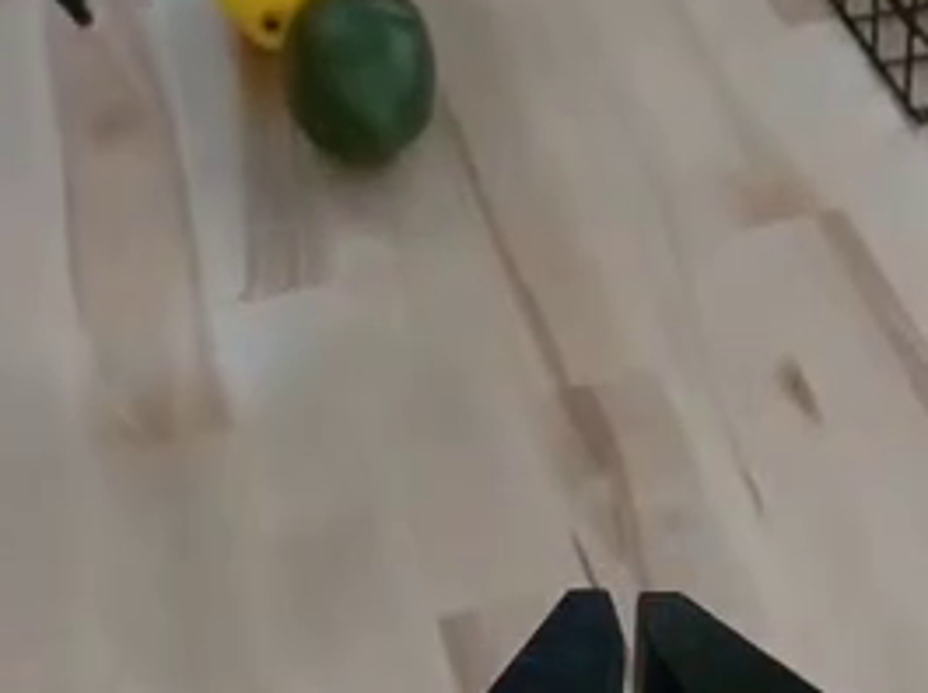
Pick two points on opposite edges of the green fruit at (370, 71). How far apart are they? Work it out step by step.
Actual size ≈ 5.0 cm
Opposite edges: (285, 71), (432, 71)
Apparent size = 432 - 285 = 147 px
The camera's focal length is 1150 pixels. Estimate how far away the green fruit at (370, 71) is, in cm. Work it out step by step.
Distance from the camera = focal length · actual size / apparent size = 1150 · 5.0 / 147 = 39.1 cm
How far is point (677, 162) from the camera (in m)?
0.41
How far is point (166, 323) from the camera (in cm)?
37.1
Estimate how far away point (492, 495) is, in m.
0.34
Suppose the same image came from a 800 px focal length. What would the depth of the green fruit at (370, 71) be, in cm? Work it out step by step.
Distance from the camera = focal length · actual size / apparent size = 800 · 5.0 / 147 = 27.2 cm
